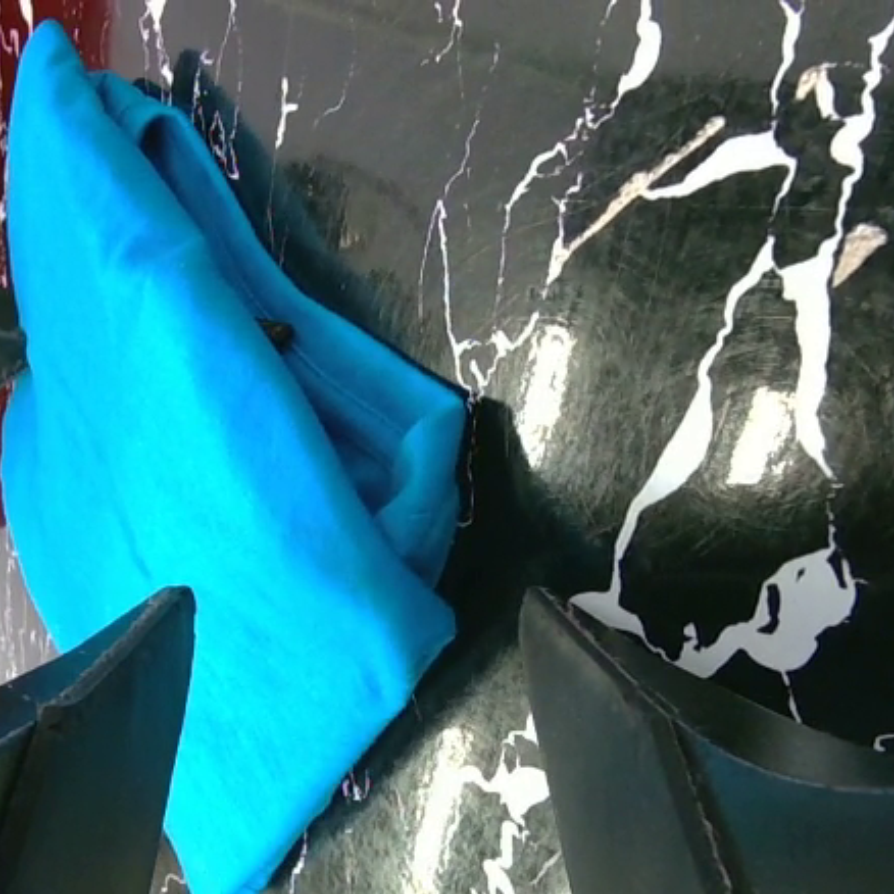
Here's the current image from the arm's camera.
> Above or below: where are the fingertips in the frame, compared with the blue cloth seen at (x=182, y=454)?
below
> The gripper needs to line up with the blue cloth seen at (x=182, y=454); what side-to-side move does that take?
0.043 m to the left
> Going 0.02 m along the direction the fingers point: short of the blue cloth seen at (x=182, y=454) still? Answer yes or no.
yes
